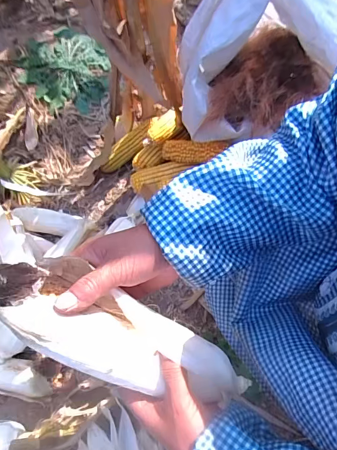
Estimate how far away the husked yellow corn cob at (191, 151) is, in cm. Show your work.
Opposite edges: (162, 145), (225, 149)
Physical size ≈ 14.8 cm
Size in the image = sqrt((225 - 162)^2 + (149 - 145)^2) = 63 px
Focal length ≈ 350 px
Distance = focal length * physical size / size in the image = 350 * 14.8 / 63 = 82.2 cm
